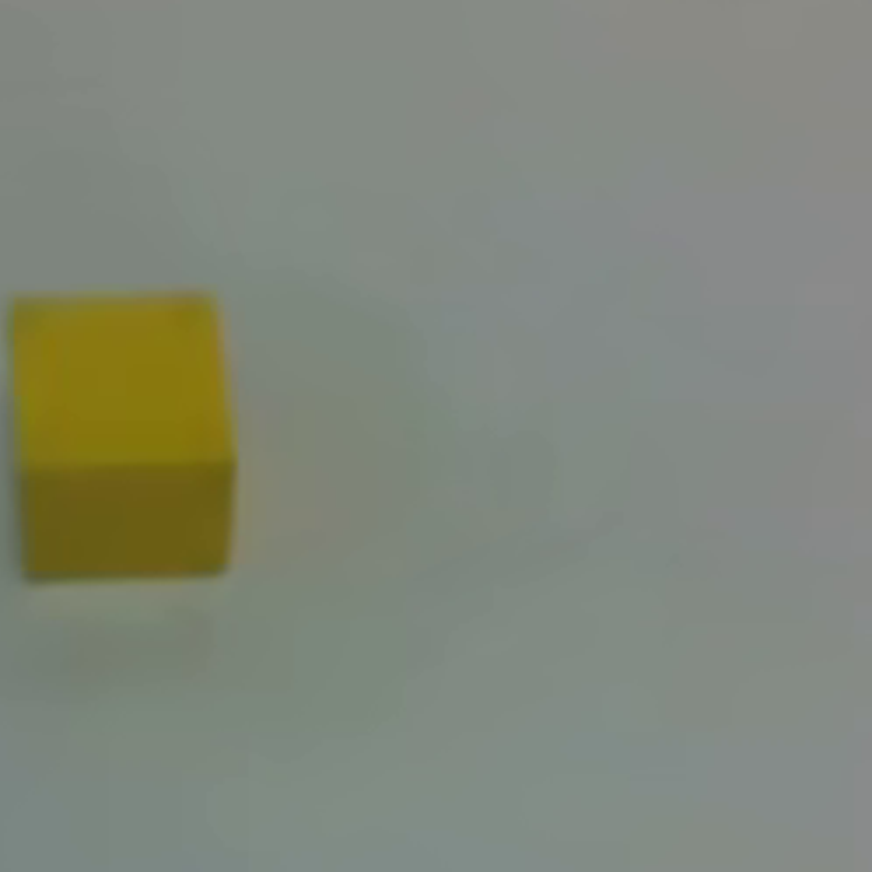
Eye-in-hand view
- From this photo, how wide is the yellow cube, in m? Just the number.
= 0.038
